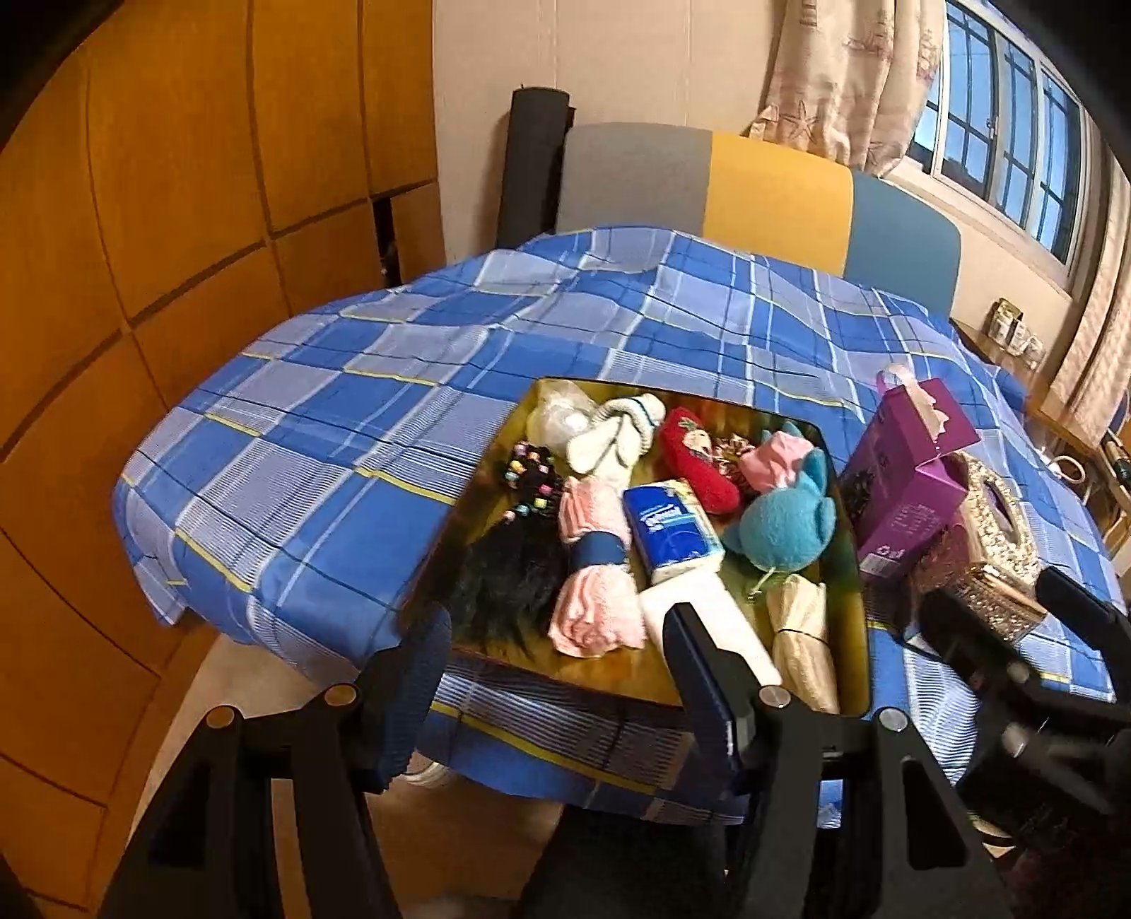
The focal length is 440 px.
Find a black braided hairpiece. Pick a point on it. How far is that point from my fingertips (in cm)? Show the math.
Where the fingertips would meet: pixel (555, 607), depth: about 13.1 cm
Black braided hairpiece: pixel (512, 575), depth: about 27.5 cm
Ahead = object depth - fingertip depth = 27.5 - 13.1 = 14.4 cm
Right of the fingertips: about -2.7 cm
Down from the fingertips: about 1.8 cm
Straight-line distance = sqrt(ahead^2 + right^2 + down^2) = sqrt(14.4^2 + (-2.7)^2 + 1.8^2) = 14.8 cm
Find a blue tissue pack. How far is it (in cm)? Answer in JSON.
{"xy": [673, 534], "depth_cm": 29.0}
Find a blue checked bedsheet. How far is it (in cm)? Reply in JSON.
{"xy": [284, 505], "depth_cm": 35.6}
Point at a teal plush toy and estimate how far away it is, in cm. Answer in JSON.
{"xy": [783, 531], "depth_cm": 26.0}
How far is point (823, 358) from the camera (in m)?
0.62
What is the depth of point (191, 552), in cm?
32.3
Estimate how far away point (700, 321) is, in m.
0.63
